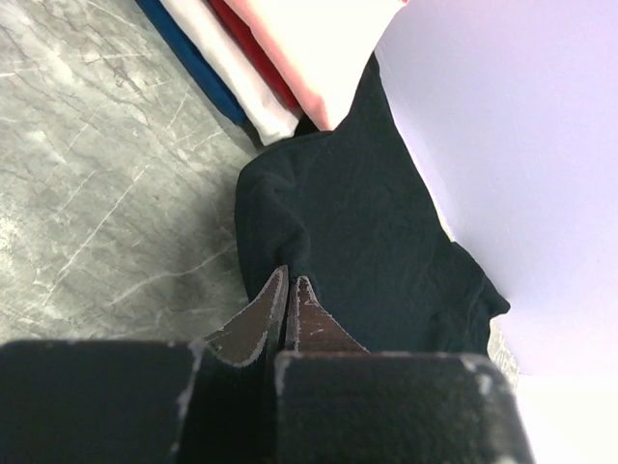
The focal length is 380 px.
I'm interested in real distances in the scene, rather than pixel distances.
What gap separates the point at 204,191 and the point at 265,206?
9.7 cm

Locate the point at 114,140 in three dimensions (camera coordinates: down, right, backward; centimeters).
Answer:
(-6.2, -12.7, -24.7)

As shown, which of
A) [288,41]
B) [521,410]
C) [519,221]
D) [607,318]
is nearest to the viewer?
[288,41]

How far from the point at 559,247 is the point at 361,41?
47.2 cm

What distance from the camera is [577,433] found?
79.2 centimetres

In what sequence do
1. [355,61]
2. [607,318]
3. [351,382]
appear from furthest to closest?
[607,318] > [355,61] > [351,382]

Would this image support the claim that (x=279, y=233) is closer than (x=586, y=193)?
Yes

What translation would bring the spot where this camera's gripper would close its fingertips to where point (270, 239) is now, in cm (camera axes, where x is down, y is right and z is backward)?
(-1.5, -1.4, -6.1)

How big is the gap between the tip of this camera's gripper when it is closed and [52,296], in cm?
15.7

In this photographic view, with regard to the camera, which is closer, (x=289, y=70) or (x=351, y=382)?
(x=351, y=382)

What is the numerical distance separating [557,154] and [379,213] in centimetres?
23.9

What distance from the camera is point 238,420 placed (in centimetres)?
5.6

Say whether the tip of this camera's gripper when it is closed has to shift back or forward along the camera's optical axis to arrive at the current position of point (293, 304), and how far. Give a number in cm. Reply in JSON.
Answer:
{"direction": "back", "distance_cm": 4.1}

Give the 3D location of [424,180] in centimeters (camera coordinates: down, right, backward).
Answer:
(-8.4, 18.1, -58.4)

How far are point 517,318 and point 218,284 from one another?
27.09 inches

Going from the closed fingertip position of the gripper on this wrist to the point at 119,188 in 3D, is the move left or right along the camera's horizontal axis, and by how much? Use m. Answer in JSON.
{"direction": "left", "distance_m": 0.118}

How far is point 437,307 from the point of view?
1.788 feet

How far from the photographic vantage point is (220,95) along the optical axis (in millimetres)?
293

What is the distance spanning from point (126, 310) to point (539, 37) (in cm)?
45.4

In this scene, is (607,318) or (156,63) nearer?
(156,63)

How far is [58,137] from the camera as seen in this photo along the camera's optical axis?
22.4 cm

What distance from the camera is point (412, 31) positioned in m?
0.43

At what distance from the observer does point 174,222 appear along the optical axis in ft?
0.90

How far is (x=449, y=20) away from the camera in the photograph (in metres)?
0.40

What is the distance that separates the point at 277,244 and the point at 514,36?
1.185 ft

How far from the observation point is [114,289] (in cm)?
24.1

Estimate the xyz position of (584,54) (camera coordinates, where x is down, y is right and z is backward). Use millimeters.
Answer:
(-180, 278, -375)
